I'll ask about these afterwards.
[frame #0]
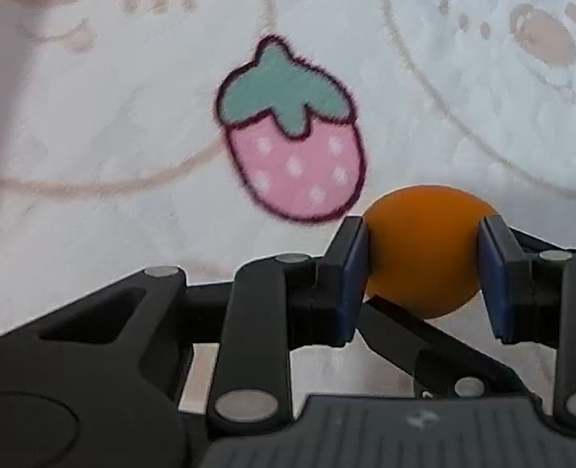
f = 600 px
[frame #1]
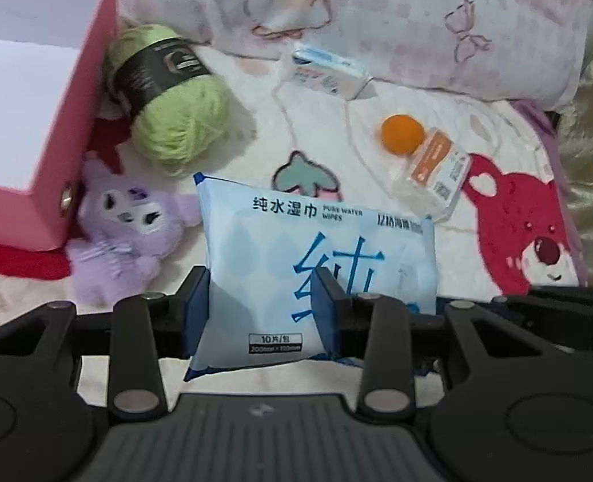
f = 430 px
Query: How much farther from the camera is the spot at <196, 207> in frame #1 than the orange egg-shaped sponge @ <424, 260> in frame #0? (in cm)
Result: 15.5 cm
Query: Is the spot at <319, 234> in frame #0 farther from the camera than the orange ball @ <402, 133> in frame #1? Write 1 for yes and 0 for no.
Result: 0
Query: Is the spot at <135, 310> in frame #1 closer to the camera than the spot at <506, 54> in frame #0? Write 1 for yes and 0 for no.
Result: 1
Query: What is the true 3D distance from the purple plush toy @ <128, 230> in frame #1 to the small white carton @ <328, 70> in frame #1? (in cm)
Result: 24.4 cm
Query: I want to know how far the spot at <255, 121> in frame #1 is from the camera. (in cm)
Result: 38.2 cm
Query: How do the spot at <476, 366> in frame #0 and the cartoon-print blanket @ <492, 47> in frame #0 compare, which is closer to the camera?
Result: The spot at <476, 366> in frame #0
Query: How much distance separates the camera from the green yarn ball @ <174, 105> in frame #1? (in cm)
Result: 29.3 cm
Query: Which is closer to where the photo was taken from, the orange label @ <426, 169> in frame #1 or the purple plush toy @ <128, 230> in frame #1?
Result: The purple plush toy
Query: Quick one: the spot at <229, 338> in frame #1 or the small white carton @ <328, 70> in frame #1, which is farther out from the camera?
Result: The small white carton @ <328, 70> in frame #1
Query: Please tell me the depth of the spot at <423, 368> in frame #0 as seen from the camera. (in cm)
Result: 14.7 cm
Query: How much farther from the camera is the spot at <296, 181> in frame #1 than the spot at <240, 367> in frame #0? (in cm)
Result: 30.1 cm
